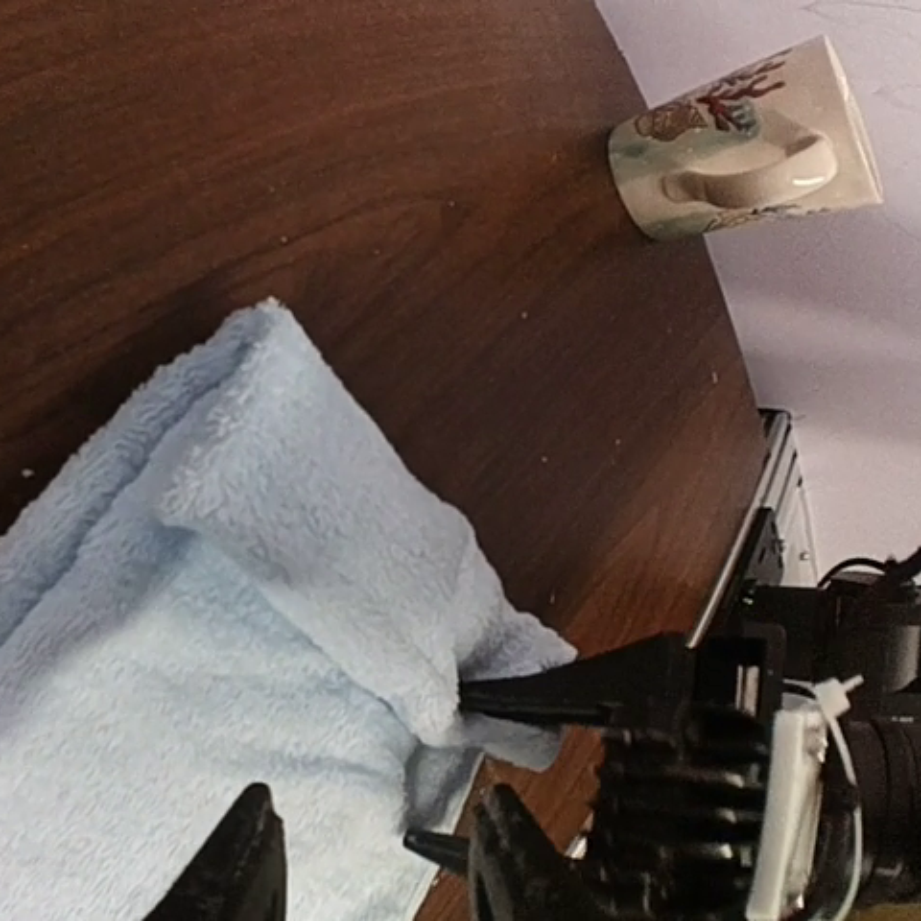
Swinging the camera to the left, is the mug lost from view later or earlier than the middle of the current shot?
earlier
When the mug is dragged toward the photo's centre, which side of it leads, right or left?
left
